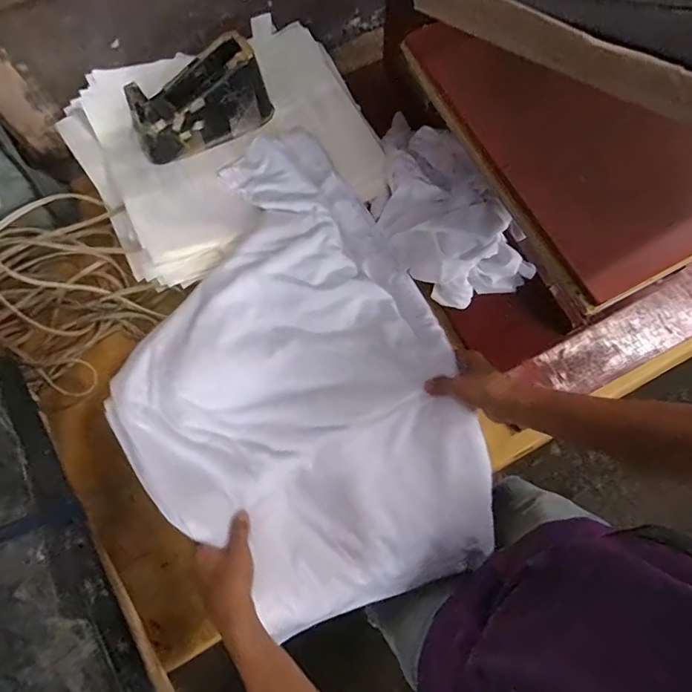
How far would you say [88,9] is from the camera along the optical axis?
63.9 centimetres

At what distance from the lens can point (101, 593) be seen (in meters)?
0.47

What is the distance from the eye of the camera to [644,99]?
0.33 m

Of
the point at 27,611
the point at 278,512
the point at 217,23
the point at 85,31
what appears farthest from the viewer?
the point at 217,23

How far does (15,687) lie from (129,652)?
0.314 feet

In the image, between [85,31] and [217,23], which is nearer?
[85,31]

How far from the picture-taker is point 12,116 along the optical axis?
0.71 m

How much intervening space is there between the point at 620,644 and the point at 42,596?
1.731 feet

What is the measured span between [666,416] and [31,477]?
2.082ft

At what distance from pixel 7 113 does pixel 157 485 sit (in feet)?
2.00

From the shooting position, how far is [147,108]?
62.4 cm

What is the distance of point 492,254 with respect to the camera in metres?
0.65

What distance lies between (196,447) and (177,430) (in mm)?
33

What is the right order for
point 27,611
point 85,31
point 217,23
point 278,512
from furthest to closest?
point 217,23 → point 85,31 → point 278,512 → point 27,611

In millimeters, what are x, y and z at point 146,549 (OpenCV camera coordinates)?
(-277, 282, 646)

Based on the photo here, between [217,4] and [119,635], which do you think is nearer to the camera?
[119,635]

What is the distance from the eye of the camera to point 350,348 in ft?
2.07

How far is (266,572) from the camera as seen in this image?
0.58m

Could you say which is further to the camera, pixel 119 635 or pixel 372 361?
pixel 372 361

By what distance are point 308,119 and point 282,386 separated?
1.404 ft

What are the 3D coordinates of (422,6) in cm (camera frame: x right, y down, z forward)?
(8.0, -35.4, 48.4)

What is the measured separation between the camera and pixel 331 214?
0.65 metres

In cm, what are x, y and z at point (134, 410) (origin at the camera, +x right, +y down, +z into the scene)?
(-27.1, 8.3, 59.5)
